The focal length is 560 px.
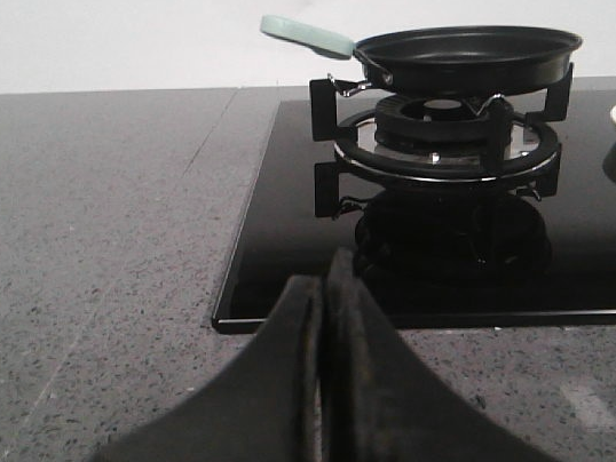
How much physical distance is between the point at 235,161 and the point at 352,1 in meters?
0.317

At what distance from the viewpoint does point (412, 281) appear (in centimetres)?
28.2

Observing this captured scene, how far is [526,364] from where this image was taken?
228 millimetres

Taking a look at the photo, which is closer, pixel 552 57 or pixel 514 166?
pixel 552 57

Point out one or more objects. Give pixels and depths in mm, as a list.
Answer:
- frying pan (468, 52): 477 mm

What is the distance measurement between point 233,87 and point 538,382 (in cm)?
57.6

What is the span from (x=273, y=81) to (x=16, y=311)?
0.492 metres

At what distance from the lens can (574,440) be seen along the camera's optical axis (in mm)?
194

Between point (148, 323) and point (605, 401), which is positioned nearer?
point (605, 401)

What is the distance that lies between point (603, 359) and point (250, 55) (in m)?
0.570

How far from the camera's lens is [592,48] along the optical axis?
0.678 m

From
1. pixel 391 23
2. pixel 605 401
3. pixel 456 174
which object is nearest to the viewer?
pixel 605 401

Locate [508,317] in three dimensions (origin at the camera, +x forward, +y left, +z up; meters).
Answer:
(0.253, -0.090, -0.039)

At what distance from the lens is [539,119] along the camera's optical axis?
463 millimetres

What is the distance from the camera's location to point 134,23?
676mm

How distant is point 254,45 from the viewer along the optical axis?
0.686 metres

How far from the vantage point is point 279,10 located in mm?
666

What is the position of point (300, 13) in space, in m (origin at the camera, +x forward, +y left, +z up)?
(0.667, 0.009, 0.264)
